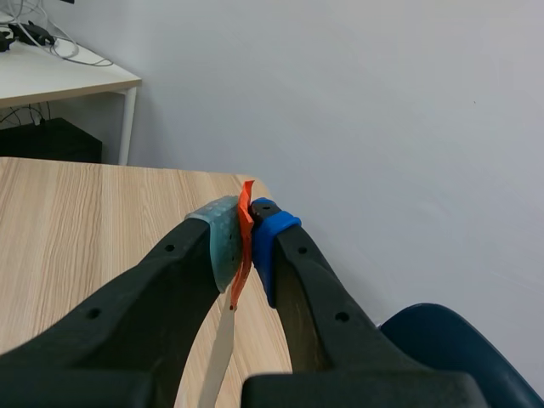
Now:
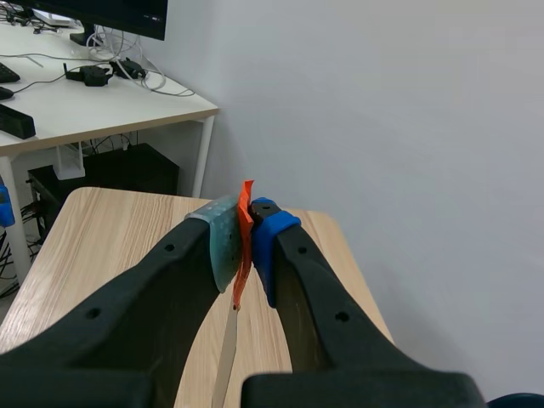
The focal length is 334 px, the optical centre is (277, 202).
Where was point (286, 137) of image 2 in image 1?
[212, 107]
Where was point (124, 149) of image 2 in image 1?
[36, 123]
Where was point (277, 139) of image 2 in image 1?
[203, 110]
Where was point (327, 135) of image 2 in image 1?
[251, 104]
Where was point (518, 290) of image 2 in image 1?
[417, 232]
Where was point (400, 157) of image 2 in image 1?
[318, 122]
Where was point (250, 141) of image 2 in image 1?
[176, 112]
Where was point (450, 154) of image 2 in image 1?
[360, 118]
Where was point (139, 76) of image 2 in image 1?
[47, 43]
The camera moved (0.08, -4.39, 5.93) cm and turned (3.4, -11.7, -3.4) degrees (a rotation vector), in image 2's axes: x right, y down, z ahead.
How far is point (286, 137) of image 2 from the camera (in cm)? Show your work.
Match in image 1: (212, 107)
Lens distortion: small
With the camera's turn undone = (212, 107) rotated by (-3.4, 11.7, 3.4) degrees = (286, 128)
Parallax in y = 128 - 137 = -9 px, too small to triangulate
Estimated depth ≈ 107.8 cm
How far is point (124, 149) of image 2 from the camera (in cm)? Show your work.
Match in image 1: (36, 123)
Lens distortion: small
With the camera's turn undone = (36, 123) rotated by (-3.4, 11.7, 3.4) degrees = (133, 141)
Parallax in x = 133 - 124 = 9 px, too small to triangulate
Estimated depth ≈ 128.1 cm
